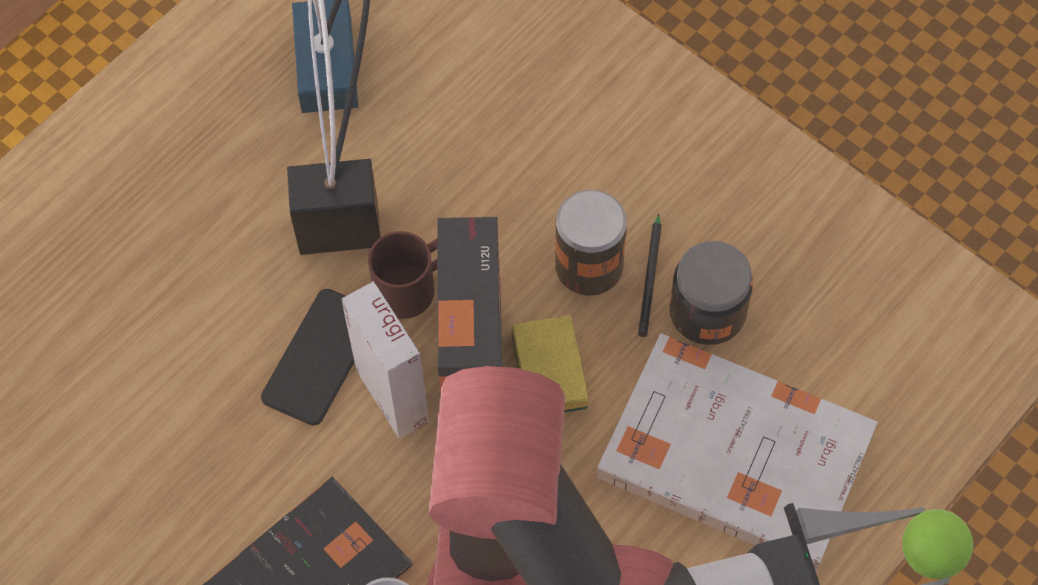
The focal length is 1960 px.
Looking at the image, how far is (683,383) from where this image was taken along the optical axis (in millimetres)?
2037

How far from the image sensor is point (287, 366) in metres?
2.072

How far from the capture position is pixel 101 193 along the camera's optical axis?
2.176m

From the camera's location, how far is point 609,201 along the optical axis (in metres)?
2.039

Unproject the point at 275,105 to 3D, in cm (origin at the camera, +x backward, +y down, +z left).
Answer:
(-222.4, -21.2, 27.7)

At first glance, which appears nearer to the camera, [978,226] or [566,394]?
[566,394]

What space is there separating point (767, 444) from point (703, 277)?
18.3 cm

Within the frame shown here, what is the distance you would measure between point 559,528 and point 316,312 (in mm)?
607

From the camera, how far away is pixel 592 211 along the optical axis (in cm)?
203.4

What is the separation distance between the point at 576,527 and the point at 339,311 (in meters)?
0.597

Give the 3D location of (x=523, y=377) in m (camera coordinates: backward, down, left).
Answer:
(-1.571, 0.068, -0.004)

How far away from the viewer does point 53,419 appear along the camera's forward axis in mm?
2058

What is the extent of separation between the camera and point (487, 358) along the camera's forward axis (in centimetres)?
186.0

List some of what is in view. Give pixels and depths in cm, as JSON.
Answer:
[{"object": "book", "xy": [732, 445], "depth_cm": 200.6}, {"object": "box", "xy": [468, 295], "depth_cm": 189.0}]

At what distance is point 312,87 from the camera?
7.159 feet

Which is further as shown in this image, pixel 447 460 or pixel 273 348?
pixel 273 348

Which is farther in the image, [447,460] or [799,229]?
[799,229]

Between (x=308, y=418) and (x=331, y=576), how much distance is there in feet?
0.574
